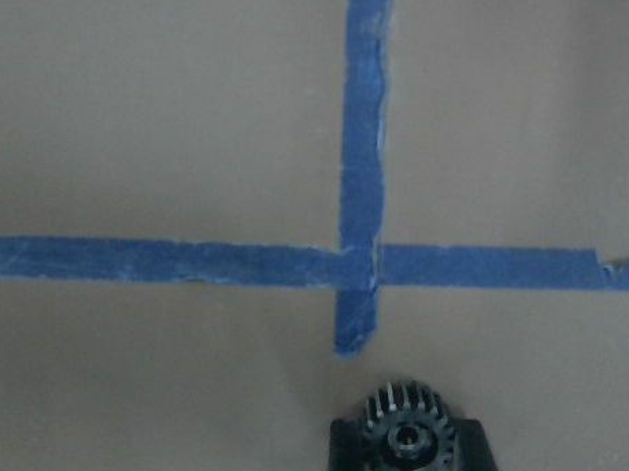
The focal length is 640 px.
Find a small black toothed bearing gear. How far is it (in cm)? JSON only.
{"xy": [409, 433], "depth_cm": 14.8}
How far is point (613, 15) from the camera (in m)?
0.134
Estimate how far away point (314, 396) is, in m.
0.152
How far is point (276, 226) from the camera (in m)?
0.143
